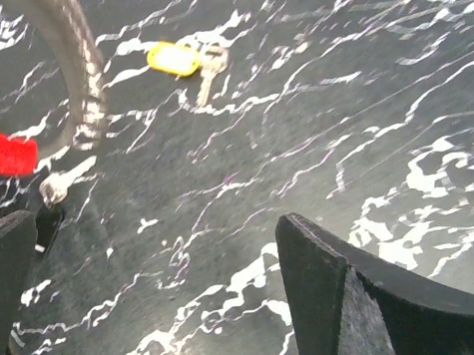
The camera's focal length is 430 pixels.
(1) Hey, is the yellow tag within 40 cm of your fingertips right now?
Solution: yes
